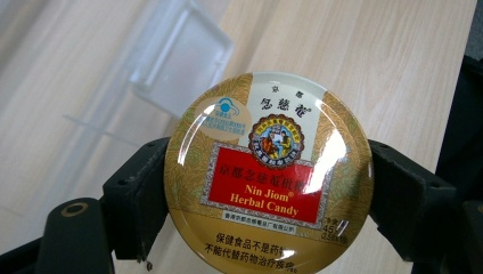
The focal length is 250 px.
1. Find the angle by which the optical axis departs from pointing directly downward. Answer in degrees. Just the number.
12
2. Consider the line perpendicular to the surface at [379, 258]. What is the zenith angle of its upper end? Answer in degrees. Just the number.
0
